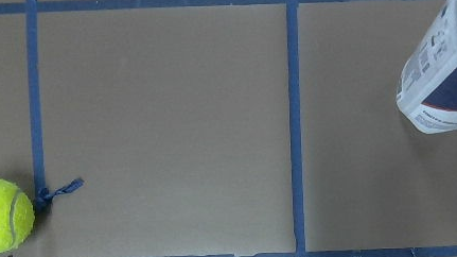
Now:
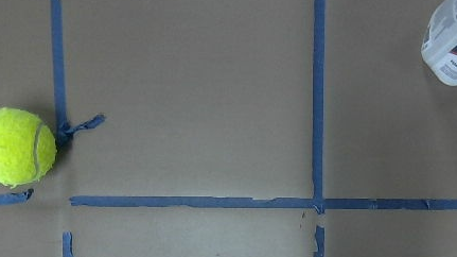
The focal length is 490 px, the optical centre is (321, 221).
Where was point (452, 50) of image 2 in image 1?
[423, 101]
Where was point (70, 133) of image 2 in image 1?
[48, 198]
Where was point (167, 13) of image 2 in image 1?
[142, 76]
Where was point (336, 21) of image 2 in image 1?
[310, 76]
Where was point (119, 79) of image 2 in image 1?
[97, 142]
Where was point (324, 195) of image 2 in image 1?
[307, 249]
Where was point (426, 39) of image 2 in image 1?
[399, 90]
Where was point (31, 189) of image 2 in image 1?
[10, 256]
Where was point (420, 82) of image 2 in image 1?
[397, 131]
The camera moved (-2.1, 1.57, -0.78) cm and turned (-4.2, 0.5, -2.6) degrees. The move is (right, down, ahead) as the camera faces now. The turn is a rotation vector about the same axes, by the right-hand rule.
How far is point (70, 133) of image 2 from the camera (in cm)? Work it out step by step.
In image 1: (48, 198)
Lens distortion: small
Without the rotation = (48, 198) rotated by (4.2, -0.5, 2.6) degrees = (43, 149)
Shift in x = 43 - 70 = -27 px
Pixels from centre = 43 - 321 = -278 px
Depth = (focal length * move right - pixels from centre * move ahead) / shift = (490 * (-2.1) - (-278) * (-0.78)) / (-27) = (-1029 - 216.84) / (-27) = -1245.84 / (-27) = 46.1 cm
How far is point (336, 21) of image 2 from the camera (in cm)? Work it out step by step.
In image 1: (310, 76)
Lens distortion: small
Without the rotation = (310, 76) rotated by (4.2, -0.5, 2.6) degrees = (313, 36)
Shift in x = 313 - 336 = -23 px
Pixels from centre = 313 - 321 = -8 px
Depth = (focal length * move right - pixels from centre * move ahead) / shift = (490 * (-2.1) - (-8) * (-0.78)) / (-23) = (-1029 - 6.24) / (-23) = -1035.24 / (-23) = 45.0 cm
